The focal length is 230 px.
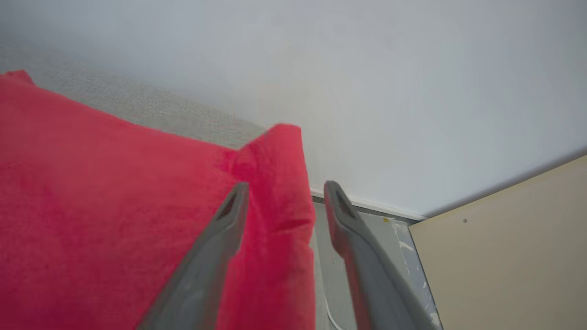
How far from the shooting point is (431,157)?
502 mm

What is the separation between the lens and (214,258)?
74mm

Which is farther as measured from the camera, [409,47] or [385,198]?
[385,198]

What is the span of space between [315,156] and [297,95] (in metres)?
0.150

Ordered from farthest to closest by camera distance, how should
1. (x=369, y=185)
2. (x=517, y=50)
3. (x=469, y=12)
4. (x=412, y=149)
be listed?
1. (x=369, y=185)
2. (x=412, y=149)
3. (x=517, y=50)
4. (x=469, y=12)

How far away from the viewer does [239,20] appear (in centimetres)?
26.2

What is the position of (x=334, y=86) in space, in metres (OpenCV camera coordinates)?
(0.061, -0.147, 0.344)

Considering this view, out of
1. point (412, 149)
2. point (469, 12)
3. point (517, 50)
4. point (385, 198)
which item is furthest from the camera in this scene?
point (385, 198)

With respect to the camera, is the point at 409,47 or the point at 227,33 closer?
the point at 227,33

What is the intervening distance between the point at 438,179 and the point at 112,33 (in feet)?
2.305

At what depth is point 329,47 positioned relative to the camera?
297 millimetres

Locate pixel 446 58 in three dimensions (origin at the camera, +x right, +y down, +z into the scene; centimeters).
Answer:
(22.4, -18.1, 32.1)

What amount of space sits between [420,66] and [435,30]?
0.162ft

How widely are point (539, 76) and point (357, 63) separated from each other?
1.099 ft

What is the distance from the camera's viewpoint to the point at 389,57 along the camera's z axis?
312mm

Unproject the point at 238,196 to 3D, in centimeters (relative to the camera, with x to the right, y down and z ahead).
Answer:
(-2.5, 0.7, 9.9)

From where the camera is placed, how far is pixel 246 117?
14.71 inches

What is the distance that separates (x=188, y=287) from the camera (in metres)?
0.062

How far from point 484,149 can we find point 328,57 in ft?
1.482

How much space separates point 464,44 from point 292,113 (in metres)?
0.266

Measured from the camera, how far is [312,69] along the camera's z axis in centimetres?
31.9

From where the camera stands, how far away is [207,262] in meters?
0.071

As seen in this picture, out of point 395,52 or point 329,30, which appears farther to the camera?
point 395,52
